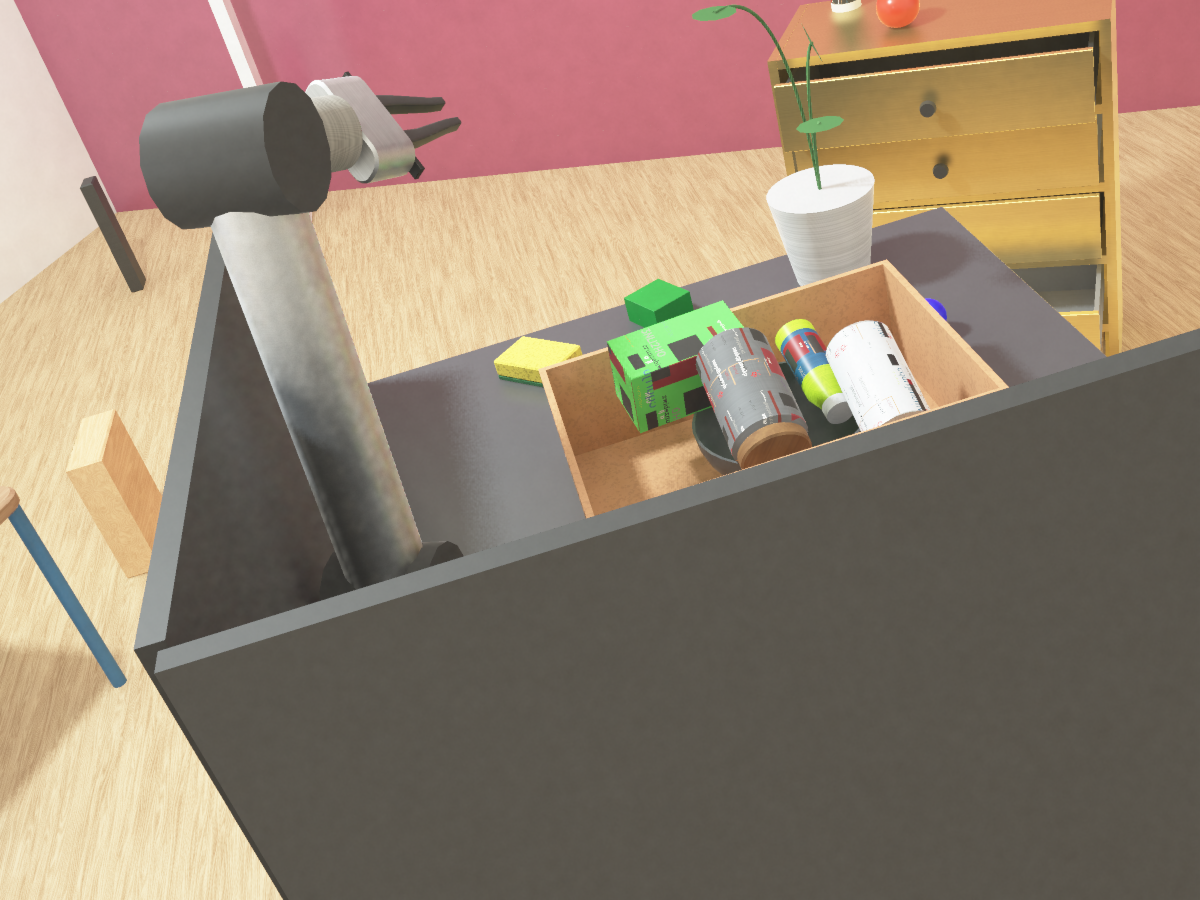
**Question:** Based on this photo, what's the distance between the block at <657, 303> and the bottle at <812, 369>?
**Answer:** They're about 0.38m apart.

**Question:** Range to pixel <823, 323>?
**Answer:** The camera is 1.45m from pixel <823, 323>.

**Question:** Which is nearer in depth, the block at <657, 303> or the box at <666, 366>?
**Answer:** The box is closer.

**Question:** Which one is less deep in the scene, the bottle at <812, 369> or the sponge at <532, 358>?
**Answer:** That's the bottle.

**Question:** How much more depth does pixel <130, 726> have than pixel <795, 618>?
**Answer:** About 1.57m further away.

